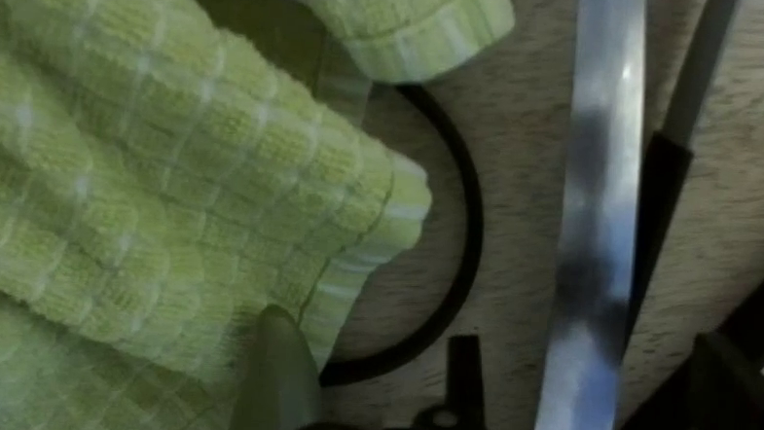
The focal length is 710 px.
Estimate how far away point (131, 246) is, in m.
0.137
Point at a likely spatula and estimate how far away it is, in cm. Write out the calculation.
Location: (598, 224)
Endpoints: (560, 230), (636, 238)
Size in pixels = √((636 − 560)² + (238 − 230)²) = 76 px
Real size ≈ 1.7 cm
Distance = focal length × real size ÷ size in pixels = 710 × 1.7 ÷ 76 = 15.9 cm
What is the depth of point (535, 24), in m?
0.160
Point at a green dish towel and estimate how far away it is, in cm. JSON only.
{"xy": [92, 202], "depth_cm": 12.8}
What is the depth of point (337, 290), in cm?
17.2
